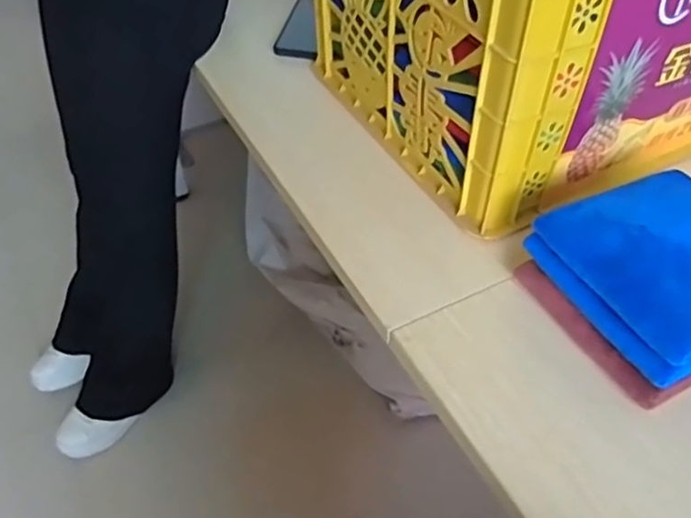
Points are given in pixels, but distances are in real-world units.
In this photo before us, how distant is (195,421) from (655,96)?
1123 mm

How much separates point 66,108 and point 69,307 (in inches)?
18.16

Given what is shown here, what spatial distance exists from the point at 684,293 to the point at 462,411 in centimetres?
19.7

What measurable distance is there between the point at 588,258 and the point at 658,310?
0.07 meters

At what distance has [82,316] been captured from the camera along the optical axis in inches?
56.50

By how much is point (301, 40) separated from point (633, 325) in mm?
646

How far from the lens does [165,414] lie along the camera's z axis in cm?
142.7

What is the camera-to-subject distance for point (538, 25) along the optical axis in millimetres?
502

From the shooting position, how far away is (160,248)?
4.156ft

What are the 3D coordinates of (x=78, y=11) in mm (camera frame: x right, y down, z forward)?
(-441, -408, 1108)

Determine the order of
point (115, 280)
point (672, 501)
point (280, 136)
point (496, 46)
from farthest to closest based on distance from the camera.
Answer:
point (115, 280) → point (280, 136) → point (496, 46) → point (672, 501)

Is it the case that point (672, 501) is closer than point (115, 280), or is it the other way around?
point (672, 501)

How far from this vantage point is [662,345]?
48.5cm

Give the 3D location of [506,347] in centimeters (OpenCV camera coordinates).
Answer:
(14.3, 8.0, 56.6)

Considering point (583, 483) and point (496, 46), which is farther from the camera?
point (496, 46)

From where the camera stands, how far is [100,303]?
4.610 ft

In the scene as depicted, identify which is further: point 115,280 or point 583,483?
point 115,280

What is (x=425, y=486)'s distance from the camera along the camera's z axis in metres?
1.27

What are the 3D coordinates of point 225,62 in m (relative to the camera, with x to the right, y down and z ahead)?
(-0.167, -0.272, 0.923)

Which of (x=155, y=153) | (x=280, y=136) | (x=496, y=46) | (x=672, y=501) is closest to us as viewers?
(x=672, y=501)

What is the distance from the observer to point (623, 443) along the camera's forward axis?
0.51 meters

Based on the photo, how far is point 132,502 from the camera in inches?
53.08

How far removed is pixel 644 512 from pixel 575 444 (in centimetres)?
6.7
